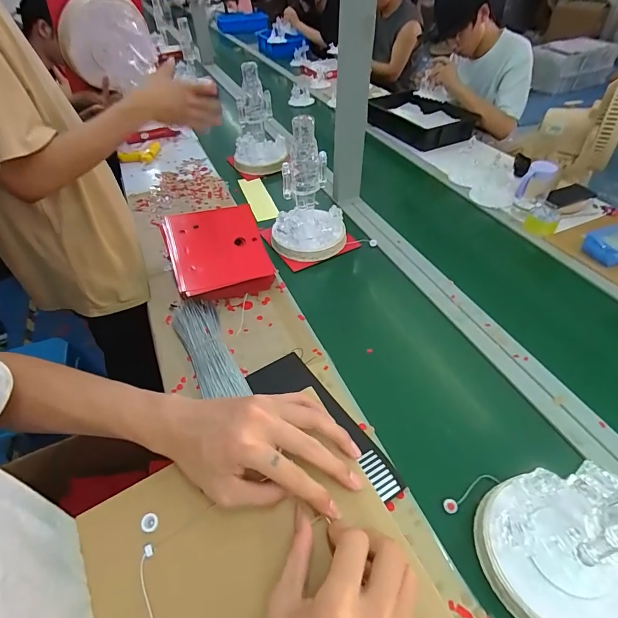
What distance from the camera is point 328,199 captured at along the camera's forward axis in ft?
4.289

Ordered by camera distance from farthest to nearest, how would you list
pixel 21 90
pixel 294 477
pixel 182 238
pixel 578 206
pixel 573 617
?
pixel 578 206 > pixel 182 238 > pixel 21 90 > pixel 573 617 > pixel 294 477

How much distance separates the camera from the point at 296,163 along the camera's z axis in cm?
95.5

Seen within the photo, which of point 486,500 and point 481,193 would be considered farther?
point 481,193

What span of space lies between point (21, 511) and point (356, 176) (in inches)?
45.98

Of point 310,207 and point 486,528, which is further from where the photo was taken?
point 310,207

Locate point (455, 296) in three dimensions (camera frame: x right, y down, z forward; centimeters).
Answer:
(34.7, -3.1, 95.1)

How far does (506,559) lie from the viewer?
548mm

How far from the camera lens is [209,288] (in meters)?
0.888

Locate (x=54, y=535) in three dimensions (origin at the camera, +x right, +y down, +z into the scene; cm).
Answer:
(-17.3, 15.3, 25.3)

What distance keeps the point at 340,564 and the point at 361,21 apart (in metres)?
1.021

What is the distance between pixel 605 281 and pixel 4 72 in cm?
130.8

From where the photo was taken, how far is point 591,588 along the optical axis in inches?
20.49

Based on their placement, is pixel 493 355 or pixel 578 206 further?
pixel 578 206

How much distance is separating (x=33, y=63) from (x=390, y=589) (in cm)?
95.6

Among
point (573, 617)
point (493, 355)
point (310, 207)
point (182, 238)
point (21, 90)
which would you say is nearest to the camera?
point (573, 617)

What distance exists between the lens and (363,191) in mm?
1499

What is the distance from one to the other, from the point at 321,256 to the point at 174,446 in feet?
2.697

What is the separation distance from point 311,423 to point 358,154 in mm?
1030

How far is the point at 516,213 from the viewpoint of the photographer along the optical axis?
3.912 feet

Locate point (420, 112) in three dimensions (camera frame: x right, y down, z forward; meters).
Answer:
(0.475, -0.847, 1.699)

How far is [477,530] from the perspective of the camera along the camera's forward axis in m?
0.596

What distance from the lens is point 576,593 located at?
0.517 meters
